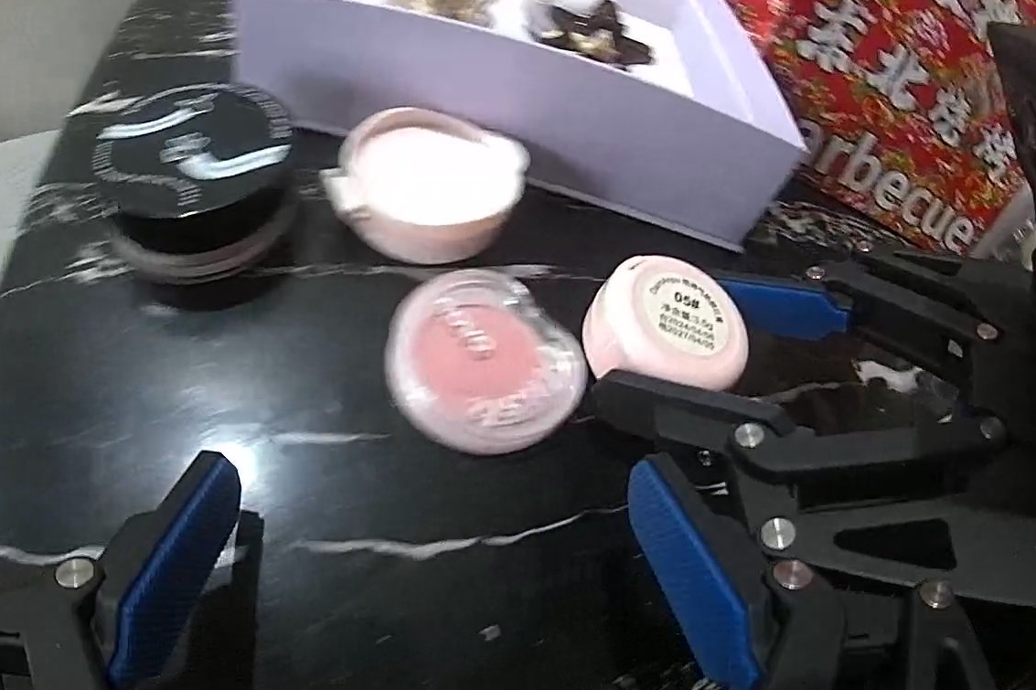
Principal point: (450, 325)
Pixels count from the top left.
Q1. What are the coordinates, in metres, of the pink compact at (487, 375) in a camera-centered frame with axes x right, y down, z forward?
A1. (0.014, 0.021, 0.152)

